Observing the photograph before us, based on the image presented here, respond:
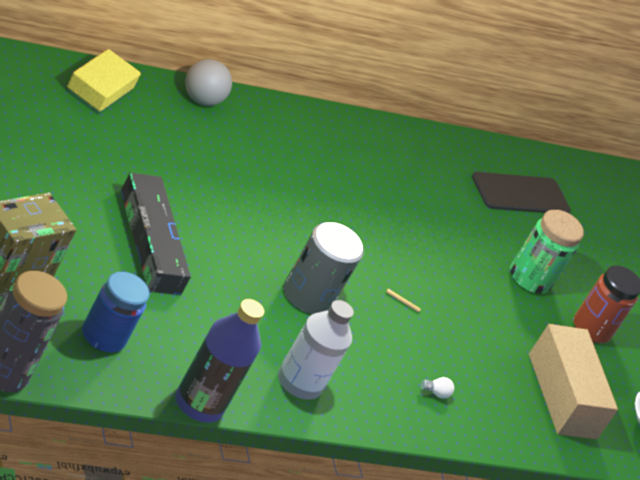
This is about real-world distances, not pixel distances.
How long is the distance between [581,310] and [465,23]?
46.5 centimetres

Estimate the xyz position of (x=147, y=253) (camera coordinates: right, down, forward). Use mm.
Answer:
(-228, 18, 3664)

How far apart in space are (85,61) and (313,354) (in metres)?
0.639

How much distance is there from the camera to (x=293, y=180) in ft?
12.949

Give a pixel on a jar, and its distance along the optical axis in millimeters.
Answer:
[115, 312], 3480 millimeters

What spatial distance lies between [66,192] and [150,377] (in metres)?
0.331

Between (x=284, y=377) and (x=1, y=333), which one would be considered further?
(x=284, y=377)

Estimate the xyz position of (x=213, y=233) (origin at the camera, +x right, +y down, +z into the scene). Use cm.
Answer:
(-14.5, -0.9, 378.9)

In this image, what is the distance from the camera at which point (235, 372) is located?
11.340 feet

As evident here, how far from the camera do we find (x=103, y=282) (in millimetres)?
3625

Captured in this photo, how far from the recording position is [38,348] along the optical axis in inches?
132.25

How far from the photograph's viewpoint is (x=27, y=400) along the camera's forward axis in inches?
134.29

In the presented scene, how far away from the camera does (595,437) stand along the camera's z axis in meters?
3.803

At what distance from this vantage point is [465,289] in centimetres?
392.8

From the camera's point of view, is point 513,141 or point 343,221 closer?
point 343,221

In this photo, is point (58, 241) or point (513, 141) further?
point (513, 141)

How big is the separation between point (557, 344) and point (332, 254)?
0.360m

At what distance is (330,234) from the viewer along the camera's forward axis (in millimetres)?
3709
